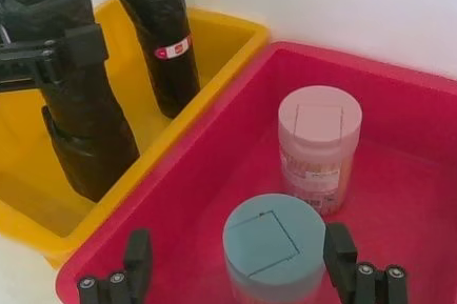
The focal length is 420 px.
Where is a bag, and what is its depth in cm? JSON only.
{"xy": [84, 126], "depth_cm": 25.7}
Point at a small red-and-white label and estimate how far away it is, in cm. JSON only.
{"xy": [173, 52], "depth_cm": 32.8}
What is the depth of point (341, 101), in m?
0.253
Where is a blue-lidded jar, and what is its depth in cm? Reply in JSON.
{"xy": [273, 246], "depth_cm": 19.0}
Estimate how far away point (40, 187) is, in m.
0.338
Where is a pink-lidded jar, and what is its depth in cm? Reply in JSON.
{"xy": [317, 147], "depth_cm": 23.8}
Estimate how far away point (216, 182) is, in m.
0.306
